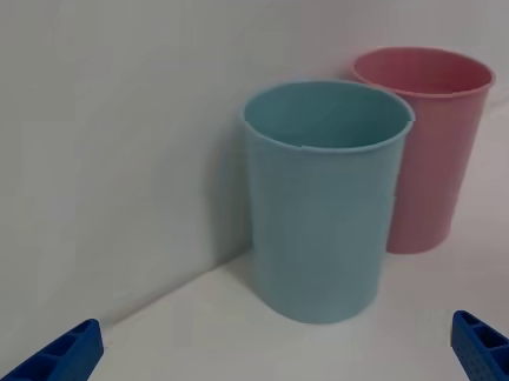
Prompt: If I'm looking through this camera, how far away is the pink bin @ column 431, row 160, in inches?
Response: 20.5

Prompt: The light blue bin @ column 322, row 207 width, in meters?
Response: 0.150

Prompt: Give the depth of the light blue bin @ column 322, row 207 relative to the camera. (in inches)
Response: 16.5

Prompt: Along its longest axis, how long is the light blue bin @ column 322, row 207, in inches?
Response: 10.4

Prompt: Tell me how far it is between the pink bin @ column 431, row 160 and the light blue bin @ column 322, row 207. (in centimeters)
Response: 17.6

